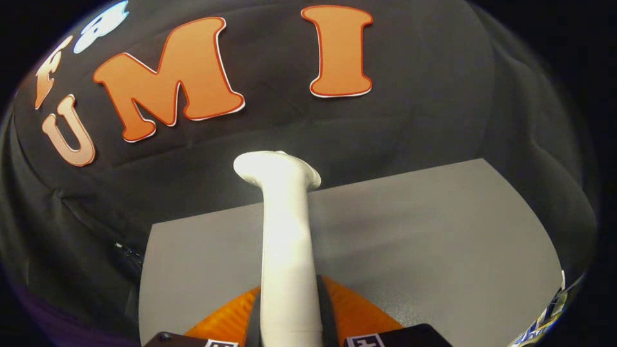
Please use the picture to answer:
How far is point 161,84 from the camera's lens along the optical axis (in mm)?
376

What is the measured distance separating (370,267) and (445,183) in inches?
6.32

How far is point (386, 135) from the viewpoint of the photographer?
59.7cm

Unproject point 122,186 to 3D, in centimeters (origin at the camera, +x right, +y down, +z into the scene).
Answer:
(-64.0, 1.6, 52.0)

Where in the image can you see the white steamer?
[288,247]

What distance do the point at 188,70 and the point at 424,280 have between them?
22.94 inches

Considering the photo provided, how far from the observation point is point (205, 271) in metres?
0.15

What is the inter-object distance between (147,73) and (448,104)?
85.4cm

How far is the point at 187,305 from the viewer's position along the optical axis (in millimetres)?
119

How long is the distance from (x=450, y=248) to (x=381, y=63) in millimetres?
518

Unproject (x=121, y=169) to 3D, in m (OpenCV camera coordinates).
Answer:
(-0.597, -0.046, 0.485)

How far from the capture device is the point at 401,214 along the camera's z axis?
0.18 meters

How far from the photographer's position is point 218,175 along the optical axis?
586 mm

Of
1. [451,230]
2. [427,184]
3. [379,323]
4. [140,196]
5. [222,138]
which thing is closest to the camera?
[379,323]

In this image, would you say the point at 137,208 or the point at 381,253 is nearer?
the point at 381,253

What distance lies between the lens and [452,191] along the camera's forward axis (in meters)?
0.21

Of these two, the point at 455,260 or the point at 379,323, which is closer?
the point at 379,323

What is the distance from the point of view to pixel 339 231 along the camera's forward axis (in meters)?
0.17
